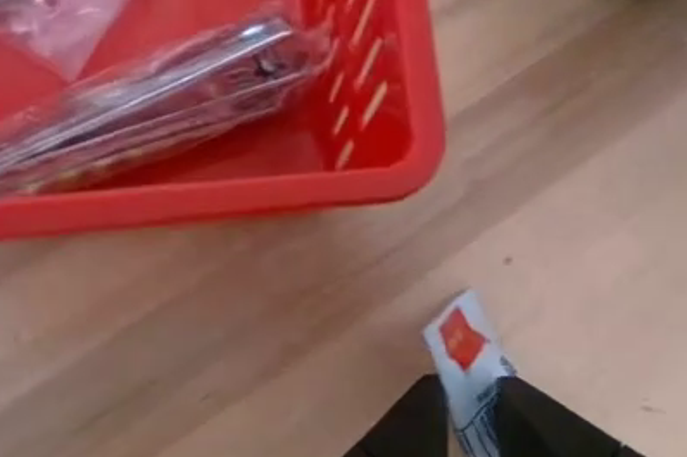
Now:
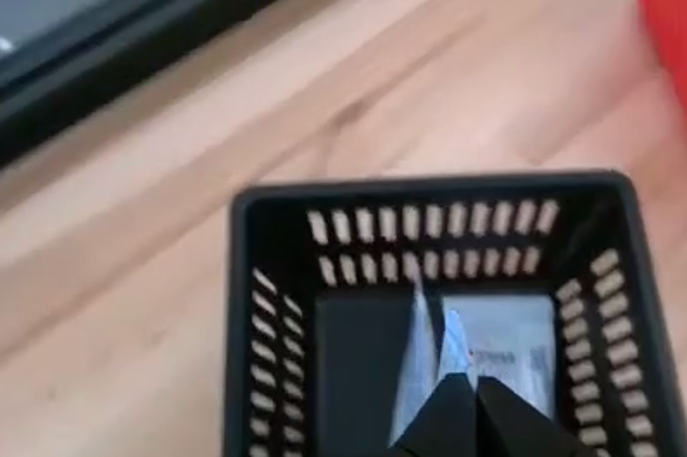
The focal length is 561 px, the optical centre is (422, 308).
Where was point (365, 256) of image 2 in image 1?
out of view
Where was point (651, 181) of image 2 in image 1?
out of view
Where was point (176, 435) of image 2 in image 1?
out of view
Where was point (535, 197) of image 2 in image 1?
out of view
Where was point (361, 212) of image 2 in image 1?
out of view
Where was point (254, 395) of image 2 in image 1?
out of view
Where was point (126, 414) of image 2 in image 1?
out of view
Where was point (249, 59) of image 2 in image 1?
out of view
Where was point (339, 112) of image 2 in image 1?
out of view
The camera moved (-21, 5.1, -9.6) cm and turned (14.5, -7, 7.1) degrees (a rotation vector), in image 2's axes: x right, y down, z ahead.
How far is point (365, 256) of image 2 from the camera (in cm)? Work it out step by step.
In image 1: out of view, so can't triangulate
Depth by eye ≈ 17.5 cm
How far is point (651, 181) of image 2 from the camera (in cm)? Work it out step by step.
In image 1: out of view, so can't triangulate
Depth by eye ≈ 21.7 cm
